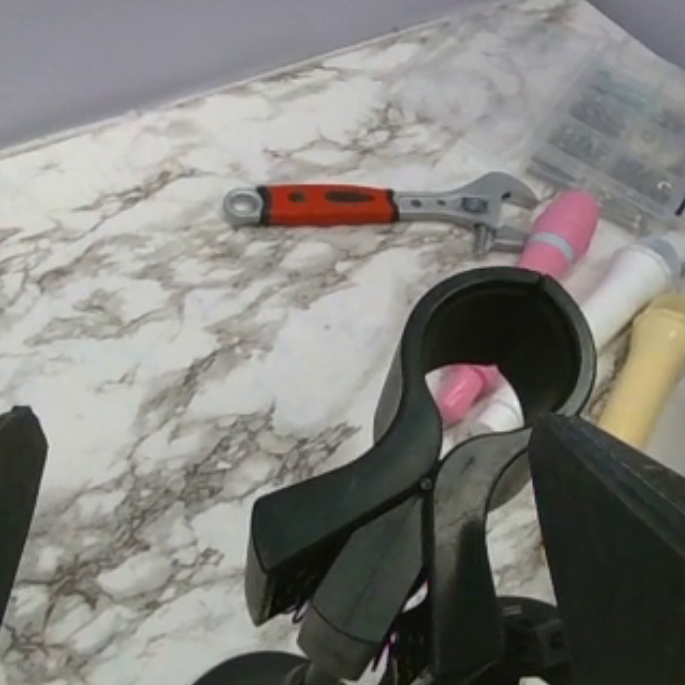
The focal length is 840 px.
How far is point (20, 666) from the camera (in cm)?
42.5
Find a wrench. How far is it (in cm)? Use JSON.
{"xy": [473, 205], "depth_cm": 67.1}
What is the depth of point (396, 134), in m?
0.73
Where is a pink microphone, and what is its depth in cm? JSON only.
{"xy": [563, 230], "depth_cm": 62.9}
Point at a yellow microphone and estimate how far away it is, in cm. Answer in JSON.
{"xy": [668, 331], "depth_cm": 58.1}
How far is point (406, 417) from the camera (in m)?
0.19
